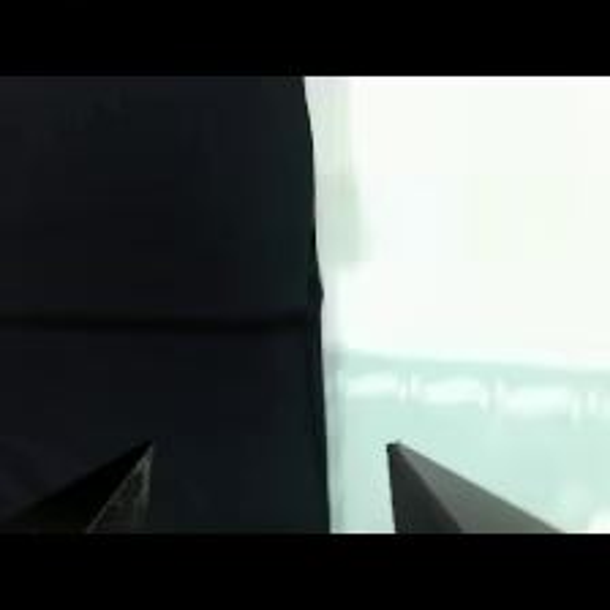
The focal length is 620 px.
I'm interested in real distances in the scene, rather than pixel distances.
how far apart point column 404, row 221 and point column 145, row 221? 5.0 inches.
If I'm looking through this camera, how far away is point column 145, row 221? 12.2 inches.
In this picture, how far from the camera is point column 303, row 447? 13.0 inches.
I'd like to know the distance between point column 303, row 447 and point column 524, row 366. 4.6 inches.
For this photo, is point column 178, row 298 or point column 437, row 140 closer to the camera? Point column 437, row 140.
